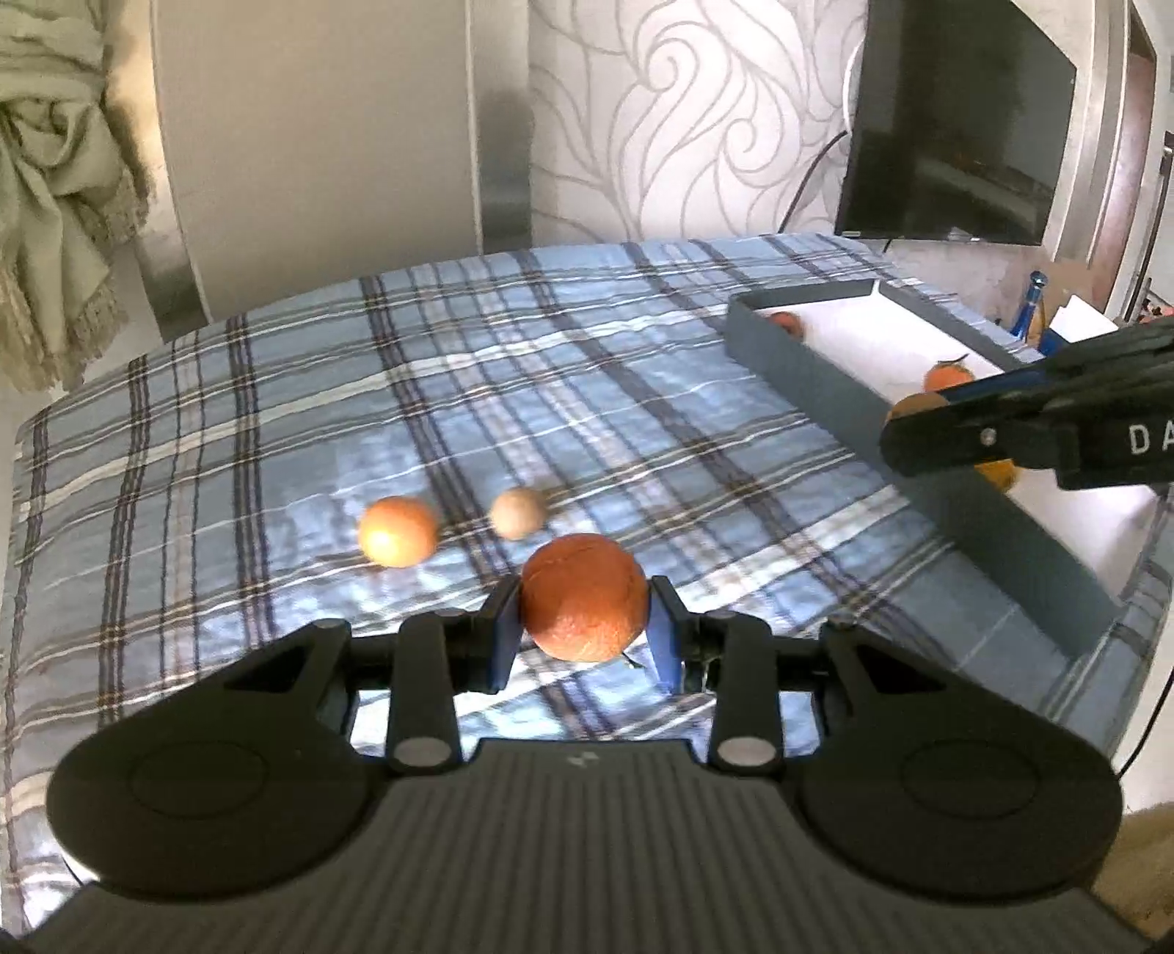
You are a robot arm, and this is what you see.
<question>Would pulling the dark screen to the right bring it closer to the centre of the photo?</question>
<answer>no</answer>
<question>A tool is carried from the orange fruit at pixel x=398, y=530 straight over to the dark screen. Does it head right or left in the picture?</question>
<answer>right</answer>
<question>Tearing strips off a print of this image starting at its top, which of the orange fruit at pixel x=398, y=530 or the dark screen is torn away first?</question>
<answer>the dark screen</answer>
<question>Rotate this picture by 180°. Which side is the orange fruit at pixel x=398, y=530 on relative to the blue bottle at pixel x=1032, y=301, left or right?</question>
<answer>right</answer>
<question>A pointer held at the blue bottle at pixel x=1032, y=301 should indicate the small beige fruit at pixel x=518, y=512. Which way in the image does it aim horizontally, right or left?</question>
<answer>left</answer>
